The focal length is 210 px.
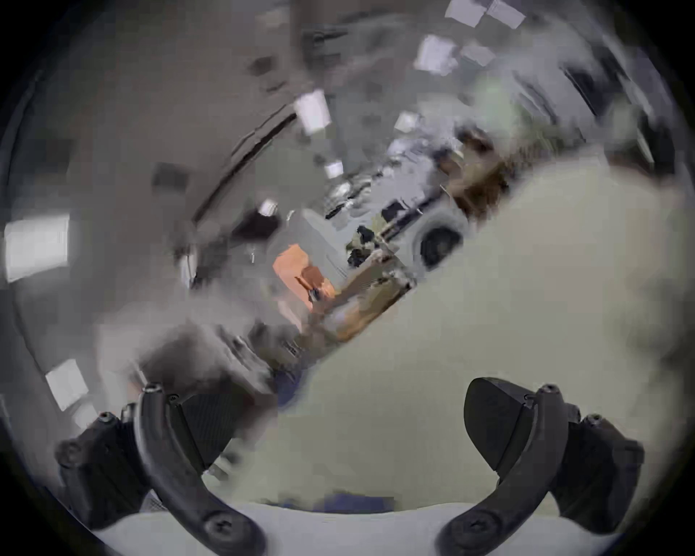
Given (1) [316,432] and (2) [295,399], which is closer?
(1) [316,432]

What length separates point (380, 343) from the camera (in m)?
0.711

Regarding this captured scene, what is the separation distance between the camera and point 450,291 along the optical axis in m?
0.569

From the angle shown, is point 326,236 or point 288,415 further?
point 326,236

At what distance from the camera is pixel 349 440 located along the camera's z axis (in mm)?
388

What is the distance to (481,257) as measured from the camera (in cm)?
54.9

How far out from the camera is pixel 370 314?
1626 mm

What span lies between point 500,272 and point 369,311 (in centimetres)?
136.0

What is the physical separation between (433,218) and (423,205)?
119 millimetres

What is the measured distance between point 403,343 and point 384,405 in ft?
0.673

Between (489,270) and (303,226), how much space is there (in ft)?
20.370

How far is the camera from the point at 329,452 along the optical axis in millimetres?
396

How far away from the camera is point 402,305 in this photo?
2.669 ft

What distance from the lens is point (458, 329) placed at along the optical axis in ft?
1.356

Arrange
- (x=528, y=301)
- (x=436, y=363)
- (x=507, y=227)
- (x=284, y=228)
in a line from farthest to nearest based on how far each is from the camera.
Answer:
1. (x=284, y=228)
2. (x=507, y=227)
3. (x=436, y=363)
4. (x=528, y=301)

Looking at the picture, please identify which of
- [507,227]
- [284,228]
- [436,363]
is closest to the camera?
[436,363]

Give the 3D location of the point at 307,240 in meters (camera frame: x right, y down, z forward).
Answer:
(-1.235, -1.169, 6.241)

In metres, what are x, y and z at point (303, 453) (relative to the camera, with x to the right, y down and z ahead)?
(-0.134, 0.529, 0.470)

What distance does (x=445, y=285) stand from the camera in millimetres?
627

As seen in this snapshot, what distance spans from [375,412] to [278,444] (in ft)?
1.796

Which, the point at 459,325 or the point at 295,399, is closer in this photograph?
the point at 459,325

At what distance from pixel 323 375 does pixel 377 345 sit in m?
0.381

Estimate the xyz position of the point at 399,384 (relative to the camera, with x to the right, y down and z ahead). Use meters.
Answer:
(0.122, 0.249, 0.433)
